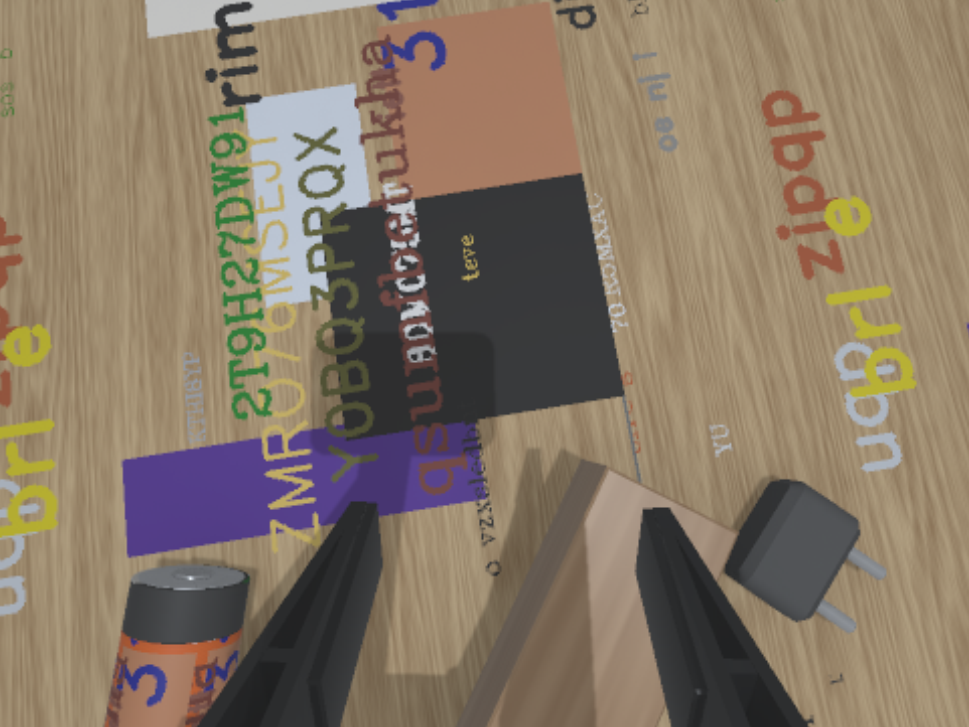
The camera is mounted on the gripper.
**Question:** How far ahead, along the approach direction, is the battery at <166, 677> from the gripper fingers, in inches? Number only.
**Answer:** 1.5

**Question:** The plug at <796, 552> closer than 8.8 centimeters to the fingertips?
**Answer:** Nope

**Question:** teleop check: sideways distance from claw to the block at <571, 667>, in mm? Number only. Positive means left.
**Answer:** -15

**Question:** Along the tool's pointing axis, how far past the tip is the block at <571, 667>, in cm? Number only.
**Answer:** 2.5

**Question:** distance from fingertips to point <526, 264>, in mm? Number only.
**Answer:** 135

